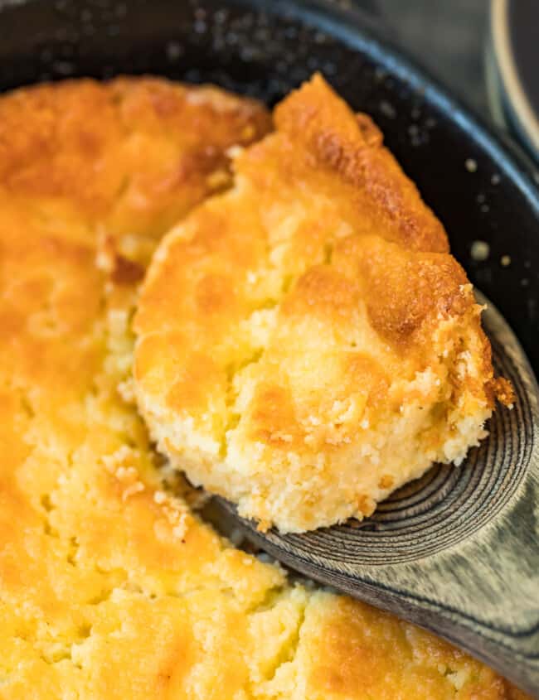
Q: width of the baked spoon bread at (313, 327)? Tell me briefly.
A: Something like 6.5cm.
